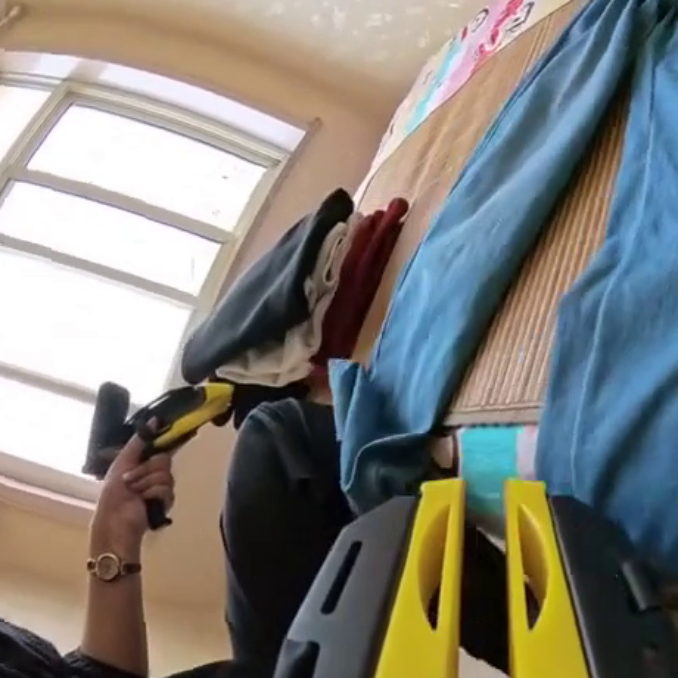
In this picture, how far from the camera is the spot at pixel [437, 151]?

29.4 inches

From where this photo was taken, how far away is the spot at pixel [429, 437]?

12.5 inches

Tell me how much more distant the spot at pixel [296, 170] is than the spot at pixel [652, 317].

65.8 inches

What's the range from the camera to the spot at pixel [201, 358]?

28.5 inches

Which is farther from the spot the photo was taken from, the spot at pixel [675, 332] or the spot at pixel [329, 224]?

the spot at pixel [329, 224]

